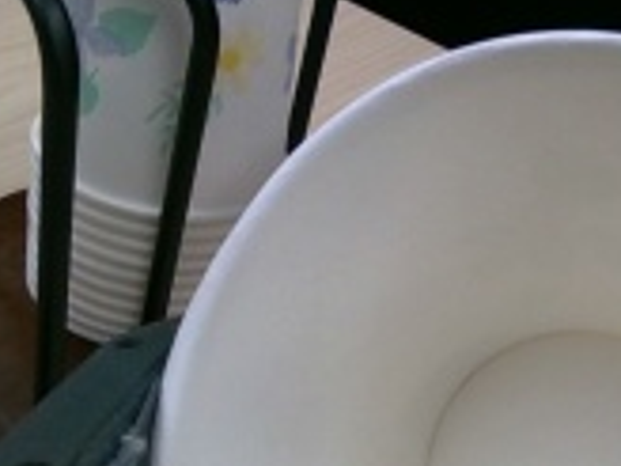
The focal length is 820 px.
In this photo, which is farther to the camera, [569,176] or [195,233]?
[195,233]

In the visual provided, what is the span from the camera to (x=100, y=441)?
0.070 meters

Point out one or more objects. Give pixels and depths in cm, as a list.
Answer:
- cup [577, 426]: 10.2 cm

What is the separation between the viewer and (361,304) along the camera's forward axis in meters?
0.090

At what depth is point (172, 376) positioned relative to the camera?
0.077 metres

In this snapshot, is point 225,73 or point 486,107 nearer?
point 486,107

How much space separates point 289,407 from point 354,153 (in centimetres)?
2.7

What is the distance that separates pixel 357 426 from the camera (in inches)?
3.69

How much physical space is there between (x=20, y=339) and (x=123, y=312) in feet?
0.101

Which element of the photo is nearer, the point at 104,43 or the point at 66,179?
the point at 66,179

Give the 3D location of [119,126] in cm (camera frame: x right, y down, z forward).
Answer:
(-4.6, -2.5, 21.3)

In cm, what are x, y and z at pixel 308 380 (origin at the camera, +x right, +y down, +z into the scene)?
(0.0, 1.6, 8.7)

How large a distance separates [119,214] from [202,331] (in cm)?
15.2

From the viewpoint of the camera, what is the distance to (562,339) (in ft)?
0.344

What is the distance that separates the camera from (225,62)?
20.7cm

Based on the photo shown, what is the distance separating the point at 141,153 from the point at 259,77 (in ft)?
0.115

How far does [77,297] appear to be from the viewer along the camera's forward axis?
24.3cm

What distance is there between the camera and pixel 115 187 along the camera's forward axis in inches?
8.72
